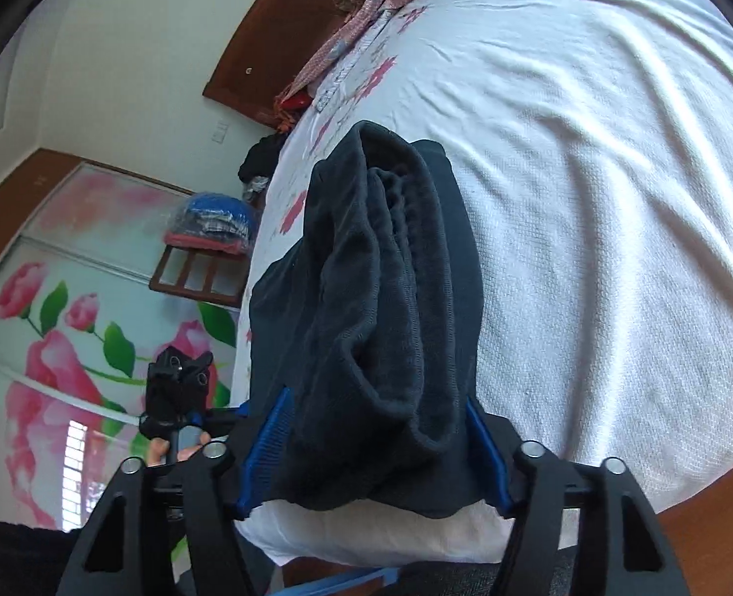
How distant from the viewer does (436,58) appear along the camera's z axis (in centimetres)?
26.0

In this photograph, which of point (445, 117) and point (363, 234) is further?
point (445, 117)

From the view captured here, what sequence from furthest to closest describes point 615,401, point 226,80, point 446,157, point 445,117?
point 226,80, point 445,117, point 446,157, point 615,401

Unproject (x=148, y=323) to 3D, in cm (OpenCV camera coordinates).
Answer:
(-113.6, 11.3, 129.1)

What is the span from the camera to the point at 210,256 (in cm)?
142.0

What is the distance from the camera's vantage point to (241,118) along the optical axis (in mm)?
1620

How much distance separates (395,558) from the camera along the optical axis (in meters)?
0.152

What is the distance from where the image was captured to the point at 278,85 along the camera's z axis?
143.0cm

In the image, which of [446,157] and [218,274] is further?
[218,274]

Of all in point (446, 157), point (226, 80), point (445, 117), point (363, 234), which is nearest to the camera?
point (363, 234)

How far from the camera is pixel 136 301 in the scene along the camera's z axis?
130.0cm

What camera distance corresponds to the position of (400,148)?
144mm

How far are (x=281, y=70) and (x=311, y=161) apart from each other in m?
1.359

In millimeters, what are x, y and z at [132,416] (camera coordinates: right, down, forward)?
(-1042, 500, 979)

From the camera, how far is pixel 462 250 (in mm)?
138

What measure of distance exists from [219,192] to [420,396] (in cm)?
235.8

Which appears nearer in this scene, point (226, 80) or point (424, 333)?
point (424, 333)

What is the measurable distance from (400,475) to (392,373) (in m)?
0.042

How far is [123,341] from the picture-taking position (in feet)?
3.769

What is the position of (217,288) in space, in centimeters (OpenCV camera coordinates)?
(-71.5, -5.4, 134.0)

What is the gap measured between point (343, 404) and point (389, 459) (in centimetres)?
2.7

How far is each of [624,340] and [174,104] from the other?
2.300 metres

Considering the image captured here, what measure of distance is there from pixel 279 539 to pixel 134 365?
1324 millimetres
